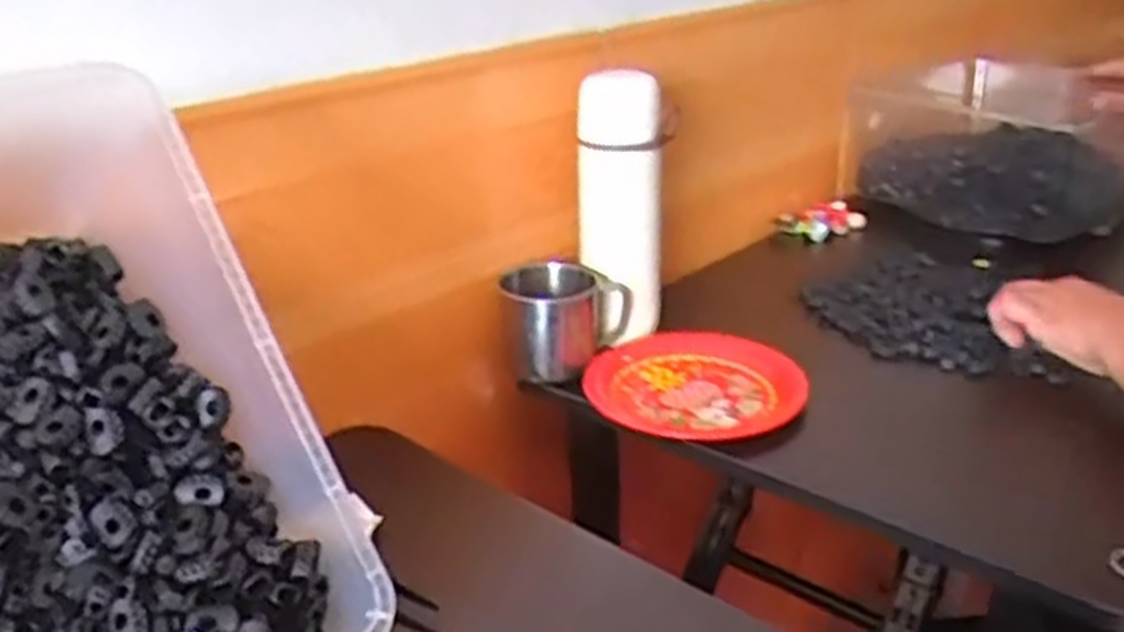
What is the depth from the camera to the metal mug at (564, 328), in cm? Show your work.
Opposite edges: (503, 306), (632, 306)
Physical span parallel to the image plane ~ 10.8 cm
Span in pixels = 632 - 503 = 129 px
Focal length ~ 1020 px
Depth = focal length * physical span / span in pixels = 1020 * 10.8 / 129 = 85.4 cm
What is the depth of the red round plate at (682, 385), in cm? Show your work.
Opposite edges: (581, 385), (810, 385)
Physical span parallel to the image plane ~ 18.4 cm
Span in pixels = 810 - 581 = 229 px
Depth = focal length * physical span / span in pixels = 1020 * 18.4 / 229 = 82.0 cm
